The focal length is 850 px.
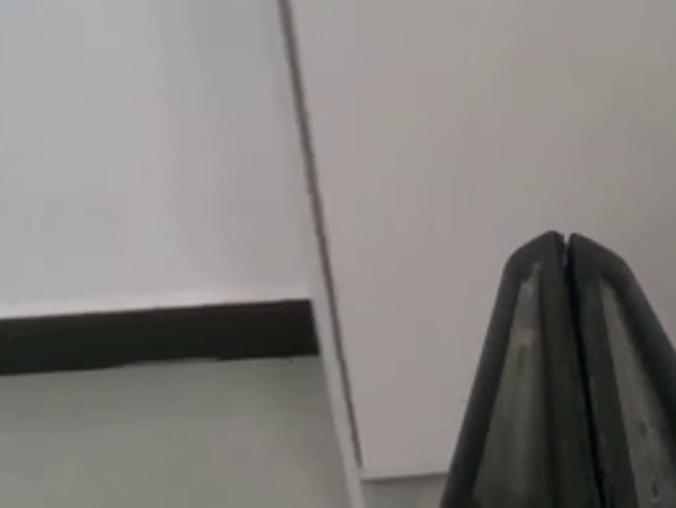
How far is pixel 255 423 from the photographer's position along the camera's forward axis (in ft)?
2.284

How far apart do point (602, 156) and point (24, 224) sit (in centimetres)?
48.0

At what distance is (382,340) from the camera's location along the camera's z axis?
1.455ft

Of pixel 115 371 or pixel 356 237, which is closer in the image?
pixel 356 237

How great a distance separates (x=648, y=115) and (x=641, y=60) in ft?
0.090

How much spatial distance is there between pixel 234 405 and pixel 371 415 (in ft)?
0.869

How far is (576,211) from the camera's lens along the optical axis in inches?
16.01

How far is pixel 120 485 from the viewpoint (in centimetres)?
66.2

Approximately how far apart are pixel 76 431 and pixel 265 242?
210 mm

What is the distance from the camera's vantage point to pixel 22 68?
63.1 cm

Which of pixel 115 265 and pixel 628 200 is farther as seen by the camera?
pixel 115 265

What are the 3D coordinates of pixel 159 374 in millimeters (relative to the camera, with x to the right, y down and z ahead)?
(-146, 103, 753)

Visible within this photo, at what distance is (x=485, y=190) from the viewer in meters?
0.398

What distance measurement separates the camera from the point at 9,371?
772 mm

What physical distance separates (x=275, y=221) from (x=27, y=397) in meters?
0.257

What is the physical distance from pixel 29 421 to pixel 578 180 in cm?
51.5

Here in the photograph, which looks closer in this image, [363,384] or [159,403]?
[363,384]

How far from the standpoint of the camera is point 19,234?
2.339ft

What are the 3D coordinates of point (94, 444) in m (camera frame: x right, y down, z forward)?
(-0.185, 0.150, 0.698)

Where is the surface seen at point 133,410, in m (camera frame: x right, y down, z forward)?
(-0.161, 0.128, 0.722)

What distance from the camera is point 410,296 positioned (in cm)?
42.9
